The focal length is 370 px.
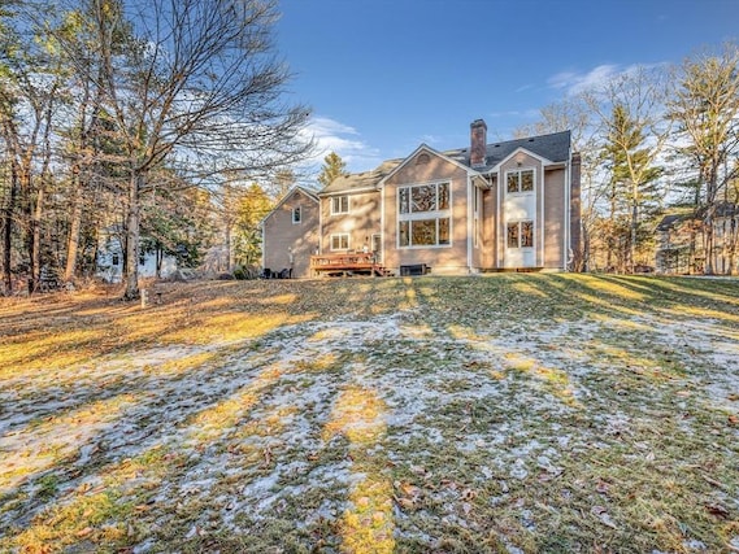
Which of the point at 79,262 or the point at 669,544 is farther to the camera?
the point at 79,262

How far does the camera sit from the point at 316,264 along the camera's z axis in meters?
19.1

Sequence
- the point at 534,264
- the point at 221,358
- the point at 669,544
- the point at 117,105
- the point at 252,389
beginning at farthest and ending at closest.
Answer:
the point at 534,264
the point at 117,105
the point at 221,358
the point at 252,389
the point at 669,544

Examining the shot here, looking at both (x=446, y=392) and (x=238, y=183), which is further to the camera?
(x=238, y=183)

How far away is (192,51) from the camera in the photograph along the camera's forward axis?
10.2 m

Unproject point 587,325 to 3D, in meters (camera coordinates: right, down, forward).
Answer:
(4.21, 0.93, 7.30)

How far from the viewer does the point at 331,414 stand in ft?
12.1

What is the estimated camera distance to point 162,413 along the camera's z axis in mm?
3812

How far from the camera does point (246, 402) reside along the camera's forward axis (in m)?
4.01

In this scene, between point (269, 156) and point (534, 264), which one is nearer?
point (269, 156)

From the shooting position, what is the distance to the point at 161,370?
17.1 feet

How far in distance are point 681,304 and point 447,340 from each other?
6676 mm

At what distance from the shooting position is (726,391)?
401 cm

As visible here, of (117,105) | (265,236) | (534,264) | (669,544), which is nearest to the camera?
(669,544)

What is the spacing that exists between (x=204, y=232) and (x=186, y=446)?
2499cm

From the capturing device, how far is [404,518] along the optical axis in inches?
86.1

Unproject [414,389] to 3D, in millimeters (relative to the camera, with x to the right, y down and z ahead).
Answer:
(514, 1286, 4261)

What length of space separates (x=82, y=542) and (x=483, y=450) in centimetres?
263

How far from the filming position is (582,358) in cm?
524

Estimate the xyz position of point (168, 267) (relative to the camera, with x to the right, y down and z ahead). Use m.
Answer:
(-17.17, -0.78, 31.46)

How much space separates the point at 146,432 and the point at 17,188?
1824cm

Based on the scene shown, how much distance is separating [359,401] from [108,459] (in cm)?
223

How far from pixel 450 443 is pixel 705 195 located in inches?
1214
